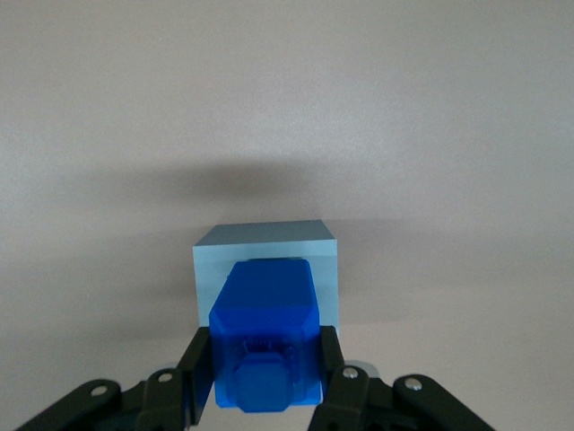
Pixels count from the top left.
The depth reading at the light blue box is 21.6 centimetres.
